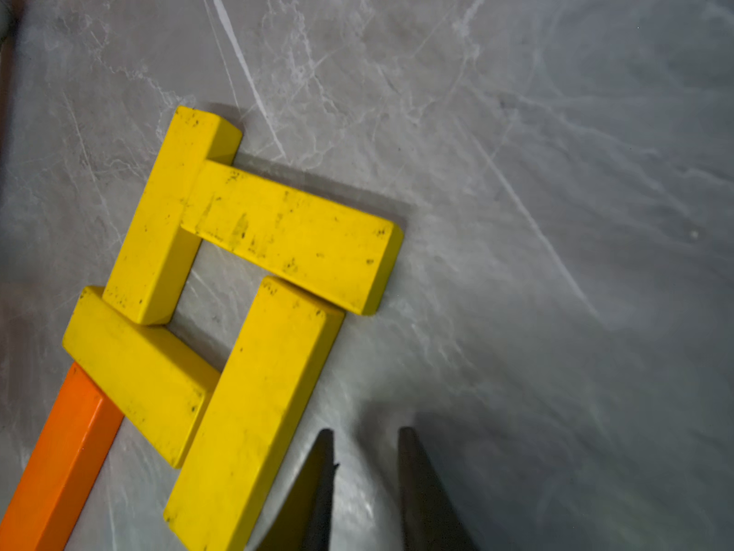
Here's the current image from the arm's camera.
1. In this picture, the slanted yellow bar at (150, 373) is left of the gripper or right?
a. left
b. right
a
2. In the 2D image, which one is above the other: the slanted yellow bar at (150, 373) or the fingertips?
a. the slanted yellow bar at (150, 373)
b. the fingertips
a
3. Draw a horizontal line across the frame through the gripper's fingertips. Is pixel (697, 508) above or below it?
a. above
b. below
b
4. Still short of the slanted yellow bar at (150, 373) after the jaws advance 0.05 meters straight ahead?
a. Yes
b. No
b
